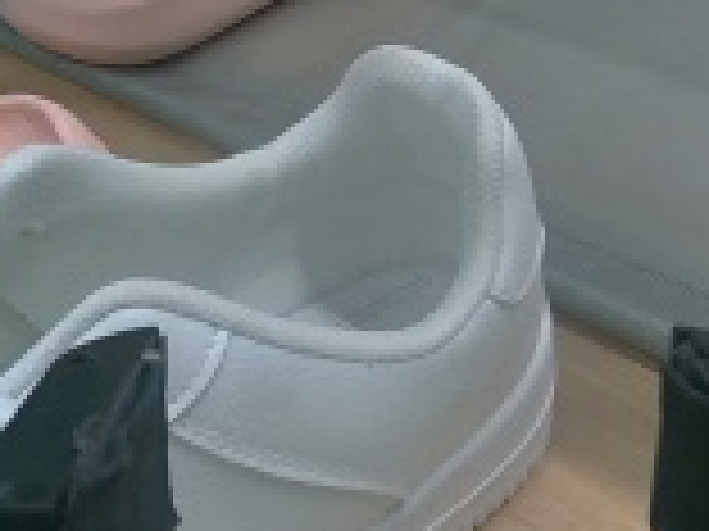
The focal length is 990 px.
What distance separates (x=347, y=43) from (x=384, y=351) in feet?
0.810

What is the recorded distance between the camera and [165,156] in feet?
1.197

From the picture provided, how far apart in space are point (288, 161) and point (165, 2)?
179 millimetres

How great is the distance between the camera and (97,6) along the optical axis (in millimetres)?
385

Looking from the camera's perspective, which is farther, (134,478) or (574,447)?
(574,447)

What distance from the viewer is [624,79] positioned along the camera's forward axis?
37.8cm

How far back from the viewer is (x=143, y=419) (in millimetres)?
88

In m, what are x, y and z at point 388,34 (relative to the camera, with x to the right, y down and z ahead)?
(0.013, -0.094, 0.411)

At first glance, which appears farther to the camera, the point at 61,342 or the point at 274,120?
the point at 274,120

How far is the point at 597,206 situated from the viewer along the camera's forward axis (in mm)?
326

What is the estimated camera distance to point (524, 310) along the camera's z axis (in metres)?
0.212

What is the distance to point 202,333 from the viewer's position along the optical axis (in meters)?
0.164

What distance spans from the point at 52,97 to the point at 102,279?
0.209m

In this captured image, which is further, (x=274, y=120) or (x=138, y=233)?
(x=274, y=120)

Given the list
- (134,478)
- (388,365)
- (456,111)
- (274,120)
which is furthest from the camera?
(274,120)

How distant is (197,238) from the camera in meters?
0.228

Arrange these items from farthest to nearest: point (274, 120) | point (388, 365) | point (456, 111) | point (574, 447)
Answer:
point (274, 120) → point (574, 447) → point (456, 111) → point (388, 365)

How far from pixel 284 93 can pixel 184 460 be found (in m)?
0.240

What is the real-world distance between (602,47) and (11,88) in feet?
0.774

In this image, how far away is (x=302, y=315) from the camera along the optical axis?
0.262 meters

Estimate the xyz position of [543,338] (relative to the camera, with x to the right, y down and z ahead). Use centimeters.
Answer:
(4.4, 1.7, 23.4)

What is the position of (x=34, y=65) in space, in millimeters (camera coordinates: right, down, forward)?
(-134, -83, 415)

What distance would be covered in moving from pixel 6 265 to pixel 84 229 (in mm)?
18
